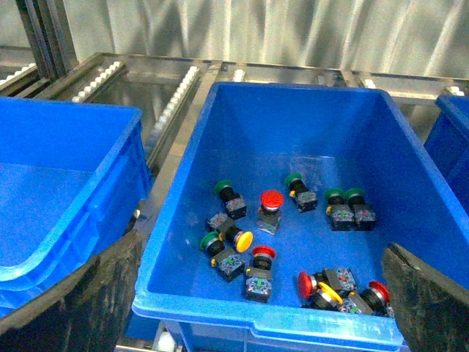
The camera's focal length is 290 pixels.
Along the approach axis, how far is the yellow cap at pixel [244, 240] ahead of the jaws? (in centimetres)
28.1 cm
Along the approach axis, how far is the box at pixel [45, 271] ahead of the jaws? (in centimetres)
13.1 cm
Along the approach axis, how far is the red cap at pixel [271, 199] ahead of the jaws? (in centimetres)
35.5 cm
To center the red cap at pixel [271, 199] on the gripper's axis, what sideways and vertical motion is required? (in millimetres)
57 mm right, 221 mm down
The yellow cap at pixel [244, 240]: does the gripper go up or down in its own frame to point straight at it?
down
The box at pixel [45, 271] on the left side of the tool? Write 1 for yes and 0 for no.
1
